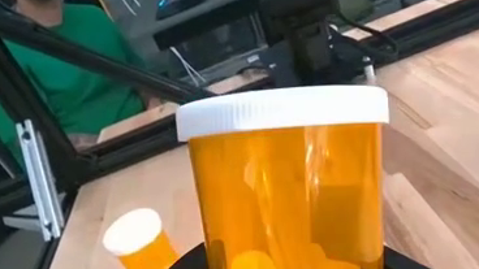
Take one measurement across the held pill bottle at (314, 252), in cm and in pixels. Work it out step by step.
Actual size ≈ 3.6 cm
Endpoints: (206, 252), (383, 252)
Size in pixels = 383 − 206 = 177 px
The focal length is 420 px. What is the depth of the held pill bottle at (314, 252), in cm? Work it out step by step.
Depth = focal length × actual size ÷ size in pixels = 420 × 3.6 ÷ 177 = 8.5 cm
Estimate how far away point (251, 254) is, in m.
0.08
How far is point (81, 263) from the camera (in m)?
0.42
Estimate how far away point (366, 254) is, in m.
0.08
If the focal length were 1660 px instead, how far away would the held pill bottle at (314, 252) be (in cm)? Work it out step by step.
Depth = focal length × actual size ÷ size in pixels = 1660 × 3.6 ÷ 177 = 33.8 cm
